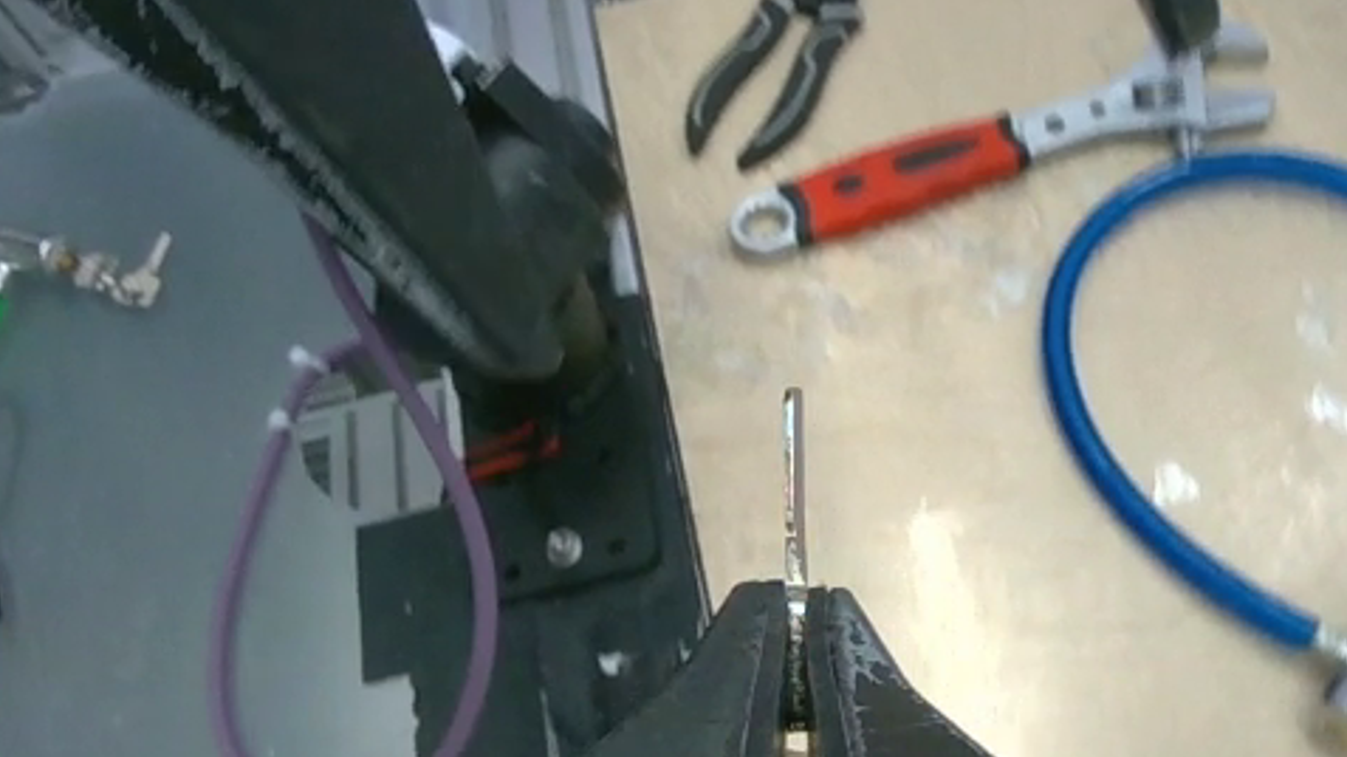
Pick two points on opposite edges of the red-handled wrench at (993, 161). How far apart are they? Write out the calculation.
Real size ≈ 21.9 cm
Edges: (738, 251), (1207, 87)
Size in the image = √((1207 − 738)² + (251 − 87)²) = 497 px
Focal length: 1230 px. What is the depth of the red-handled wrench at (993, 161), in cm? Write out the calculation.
Distance = focal length × real size / size in the image = 1230 × 21.9 / 497 = 54.2 cm
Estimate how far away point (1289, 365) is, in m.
0.483
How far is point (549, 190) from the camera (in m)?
0.398
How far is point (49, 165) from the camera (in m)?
0.603
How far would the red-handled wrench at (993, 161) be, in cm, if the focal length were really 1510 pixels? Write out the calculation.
Distance = focal length × real size / size in the image = 1510 × 21.9 / 497 = 66.5 cm
